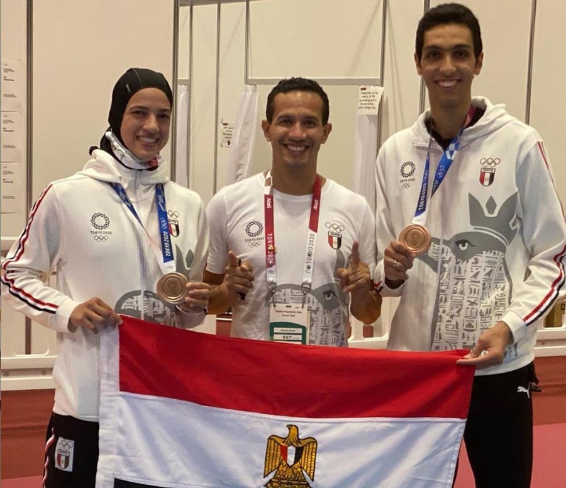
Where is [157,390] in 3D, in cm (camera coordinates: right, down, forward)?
(-43, 50, 224)

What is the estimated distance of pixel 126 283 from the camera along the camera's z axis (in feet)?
7.00

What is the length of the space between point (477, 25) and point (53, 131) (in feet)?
8.00

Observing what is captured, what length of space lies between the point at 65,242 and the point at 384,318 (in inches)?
116

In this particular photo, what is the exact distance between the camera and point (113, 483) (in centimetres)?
214

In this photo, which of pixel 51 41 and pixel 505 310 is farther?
pixel 51 41

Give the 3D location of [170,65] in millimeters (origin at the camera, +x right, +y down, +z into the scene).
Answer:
(-668, -1059, 3908)

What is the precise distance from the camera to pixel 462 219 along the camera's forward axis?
224cm

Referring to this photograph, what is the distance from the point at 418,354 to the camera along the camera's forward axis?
220 cm

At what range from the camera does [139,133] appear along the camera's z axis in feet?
7.23

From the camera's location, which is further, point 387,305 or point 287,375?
point 387,305

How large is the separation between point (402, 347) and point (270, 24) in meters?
3.87

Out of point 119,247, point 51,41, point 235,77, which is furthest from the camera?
point 235,77

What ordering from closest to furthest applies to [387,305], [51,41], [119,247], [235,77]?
[119,247]
[51,41]
[387,305]
[235,77]

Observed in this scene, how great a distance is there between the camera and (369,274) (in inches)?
90.8

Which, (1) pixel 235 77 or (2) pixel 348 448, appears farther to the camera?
(1) pixel 235 77

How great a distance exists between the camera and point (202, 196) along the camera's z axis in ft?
18.6

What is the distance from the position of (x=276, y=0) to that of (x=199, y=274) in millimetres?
3790

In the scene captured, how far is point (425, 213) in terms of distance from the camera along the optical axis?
7.39 feet

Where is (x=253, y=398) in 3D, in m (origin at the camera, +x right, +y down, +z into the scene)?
(-0.10, 0.53, 2.25)

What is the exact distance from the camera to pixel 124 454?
216cm

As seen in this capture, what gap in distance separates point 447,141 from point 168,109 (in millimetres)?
989

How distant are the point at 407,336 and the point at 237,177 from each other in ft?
10.4
